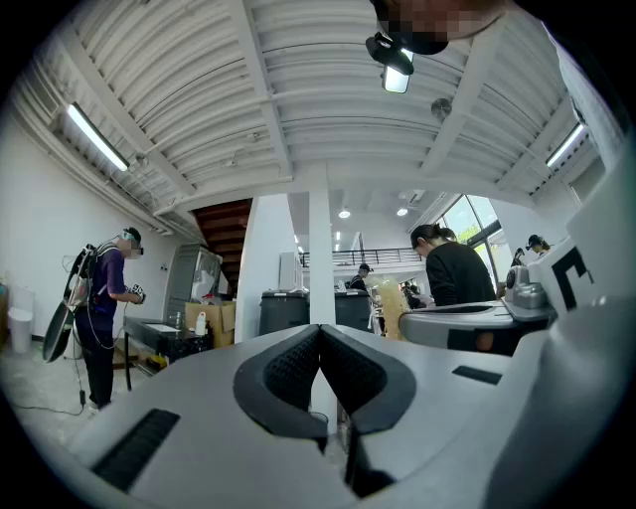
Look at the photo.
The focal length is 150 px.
Q: If you measured from the camera, would the point at (415, 140) or the point at (187, 177) be closer?
A: The point at (415, 140).
Q: From the viewpoint of this shot, is the point at (185, 277) under 3.7 feet away? Return a boolean.
A: False
Q: Would you say the point at (323, 148) lies more than 3 feet from where the camera is? Return a boolean.
A: True
Q: Identify the one closer to the camera: the point at (393, 321) or the point at (428, 130).
A: The point at (393, 321).
Q: What's the distance from my viewpoint to the point at (295, 167)?
A: Roughly 6.6 feet.
Q: how far between the point at (187, 177) and the point at (323, 148)
A: Roughly 7.6 feet.
Q: How far apart, point to point, are the point at (393, 321) and the point at (185, 277)?
A: Roughly 9.0 feet.
